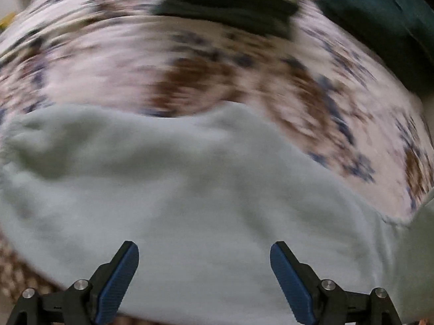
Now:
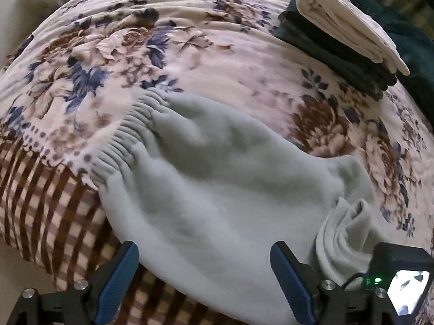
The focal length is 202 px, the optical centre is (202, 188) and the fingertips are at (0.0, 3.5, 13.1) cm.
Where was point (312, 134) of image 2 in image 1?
[176, 95]
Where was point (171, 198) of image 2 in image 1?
[31, 202]
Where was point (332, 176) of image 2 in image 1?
[203, 131]
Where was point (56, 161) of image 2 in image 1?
out of view
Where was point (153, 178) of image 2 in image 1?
[14, 190]
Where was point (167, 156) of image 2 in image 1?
[30, 168]
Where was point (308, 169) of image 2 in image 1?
[156, 134]
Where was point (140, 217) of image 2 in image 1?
[16, 223]
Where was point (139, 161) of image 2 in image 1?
[4, 180]
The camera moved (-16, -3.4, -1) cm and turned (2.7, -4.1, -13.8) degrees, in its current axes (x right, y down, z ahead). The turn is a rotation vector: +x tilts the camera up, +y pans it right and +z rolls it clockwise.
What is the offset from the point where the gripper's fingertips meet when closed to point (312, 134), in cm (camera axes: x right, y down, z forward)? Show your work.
Same point in image 1: (176, 95)
Lens distortion: too large to triangulate
Estimated depth ≈ 28.3 cm
Right of the camera ≈ 17.7 cm
Down from the camera ≈ -8.7 cm
From the fingertips = (right, down, depth) - fingertips = (17.7, -8.7, 28.3) - (0.0, 3.5, 13.1) = (17.7, -12.2, 15.2) cm
Between the fingers? no
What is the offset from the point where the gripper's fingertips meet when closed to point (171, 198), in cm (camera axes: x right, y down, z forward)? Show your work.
Same point in image 1: (31, 202)
Lens distortion: too large to triangulate
Estimated depth ≈ 20.6 cm
Right of the camera = (x - centre x) · depth / focal length = (171 - 202) · 20.6 / 202 = -3.2 cm
Down from the camera = (y - centre y) · depth / focal length = (198 - 188) · 20.6 / 202 = 1.0 cm
From the fingertips = (right, down, depth) - fingertips = (-3.2, 1.0, 20.6) - (0.0, 3.5, 13.1) = (-3.2, -2.5, 7.5) cm
Between the fingers? no
